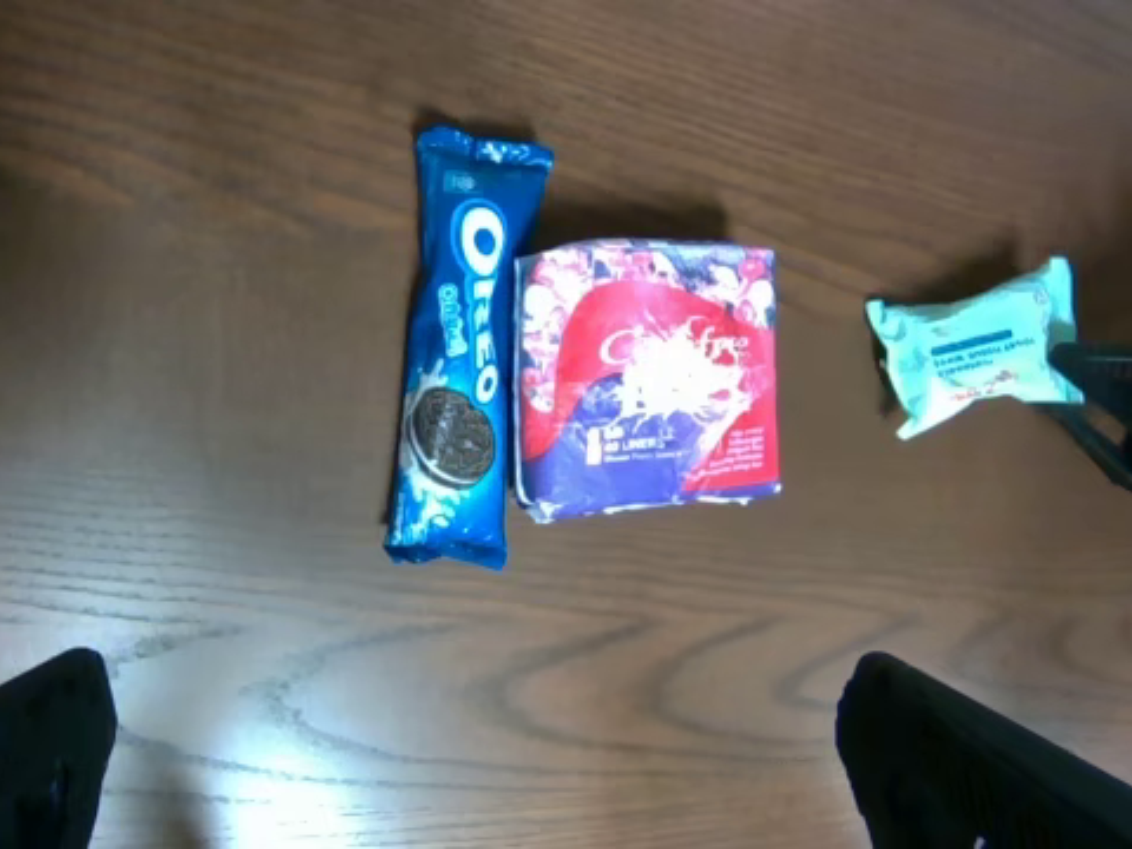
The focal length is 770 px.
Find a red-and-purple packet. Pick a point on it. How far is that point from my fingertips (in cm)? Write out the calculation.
Where the fingertips would meet: pixel (462, 697), depth ≈ 9.5 cm
Red-and-purple packet: pixel (645, 314), depth ≈ 33.7 cm
Forward = object depth − fingertip depth = 33.7 − 9.5 = 24.2 cm
Right of the fingertips ≈ 7.8 cm
Down from the fingertips ≈ -8.3 cm
Straight-line distance = √(forward² + right² + down²) = √(24.2² + 7.8² + (-8.3)²) = 26.7 cm
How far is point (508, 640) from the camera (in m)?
0.396
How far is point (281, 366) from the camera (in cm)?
34.4
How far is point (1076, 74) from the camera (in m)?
0.490
